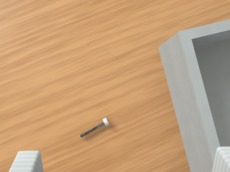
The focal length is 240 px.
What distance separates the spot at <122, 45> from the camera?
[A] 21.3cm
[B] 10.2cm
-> A
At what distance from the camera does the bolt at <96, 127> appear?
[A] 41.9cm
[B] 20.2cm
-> B
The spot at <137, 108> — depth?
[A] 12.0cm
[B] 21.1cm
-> B
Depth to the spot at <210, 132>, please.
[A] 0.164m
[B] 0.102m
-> A
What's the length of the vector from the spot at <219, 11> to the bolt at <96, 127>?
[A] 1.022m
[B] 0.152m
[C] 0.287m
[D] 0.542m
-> B
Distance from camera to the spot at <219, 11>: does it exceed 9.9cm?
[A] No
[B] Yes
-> B
